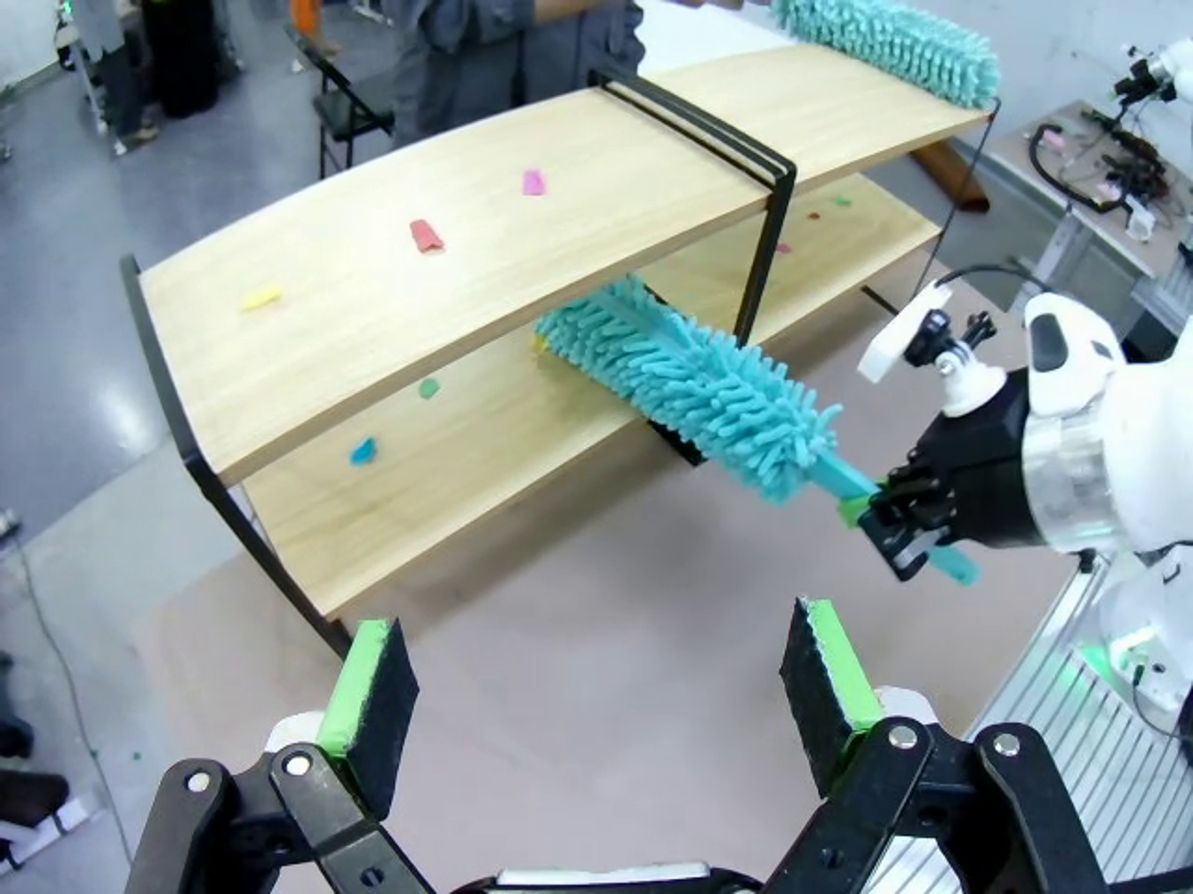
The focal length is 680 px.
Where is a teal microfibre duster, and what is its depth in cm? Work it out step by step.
Position in the image: (722, 395)
Opposite edges: (685, 438), (749, 346)
Apparent size = sqrt((749 - 685)^2 + (438 - 346)^2) = 112 px
Real size: about 8.1 cm
Depth = focal length * real size / apparent size = 680 * 8.1 / 112 = 49.2 cm
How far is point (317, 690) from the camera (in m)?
0.557
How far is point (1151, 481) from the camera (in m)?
0.212
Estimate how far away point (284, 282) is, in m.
0.361
